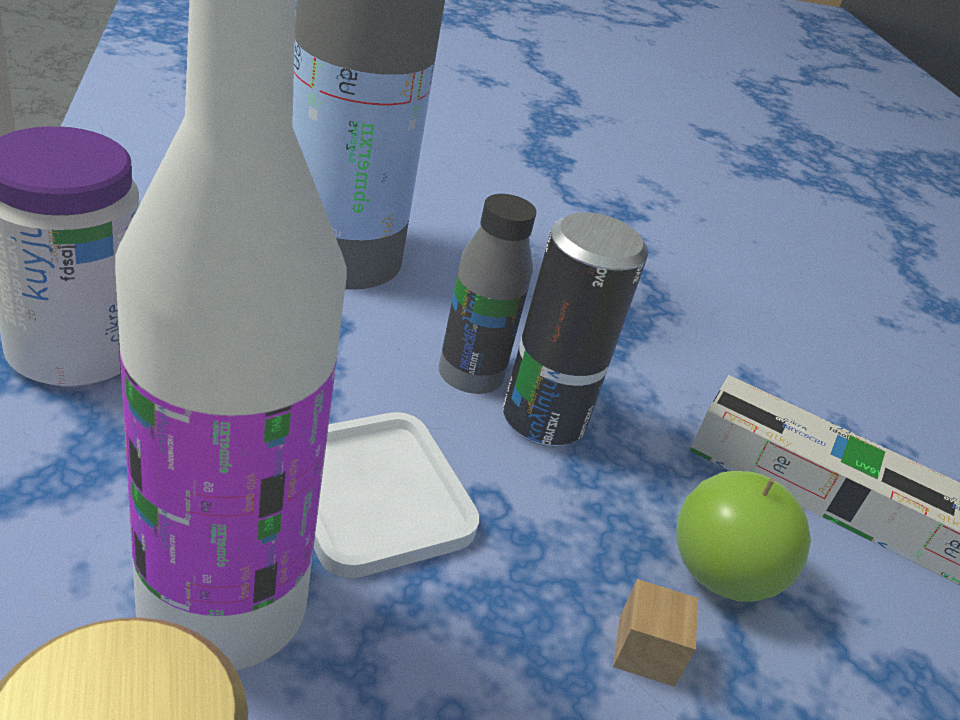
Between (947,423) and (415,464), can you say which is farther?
(947,423)

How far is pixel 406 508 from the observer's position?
0.49m

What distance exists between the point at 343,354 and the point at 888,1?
4.053 feet

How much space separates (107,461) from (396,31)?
0.942ft

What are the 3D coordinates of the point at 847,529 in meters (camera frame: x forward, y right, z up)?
(0.546, 0.216, -0.100)

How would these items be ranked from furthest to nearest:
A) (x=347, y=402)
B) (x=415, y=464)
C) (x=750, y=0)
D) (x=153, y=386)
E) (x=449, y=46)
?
(x=750, y=0) → (x=449, y=46) → (x=347, y=402) → (x=415, y=464) → (x=153, y=386)

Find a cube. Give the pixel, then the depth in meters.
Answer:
(656, 633), 0.422 meters

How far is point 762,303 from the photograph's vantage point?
733mm

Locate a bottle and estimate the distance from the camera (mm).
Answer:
(489,296), 534 mm

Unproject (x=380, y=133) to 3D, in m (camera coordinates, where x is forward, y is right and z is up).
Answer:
(0.573, -0.061, 0.140)

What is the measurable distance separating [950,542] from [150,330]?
0.44m

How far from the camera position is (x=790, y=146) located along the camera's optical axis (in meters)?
1.01

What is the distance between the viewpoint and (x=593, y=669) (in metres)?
0.44

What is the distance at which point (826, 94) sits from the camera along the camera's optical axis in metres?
1.17

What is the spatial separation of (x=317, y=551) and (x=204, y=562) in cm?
10.7

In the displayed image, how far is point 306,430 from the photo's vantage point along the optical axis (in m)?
0.34

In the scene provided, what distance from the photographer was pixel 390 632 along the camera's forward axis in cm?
43.2

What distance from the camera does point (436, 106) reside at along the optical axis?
0.91m

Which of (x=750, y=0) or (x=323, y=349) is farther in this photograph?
(x=750, y=0)
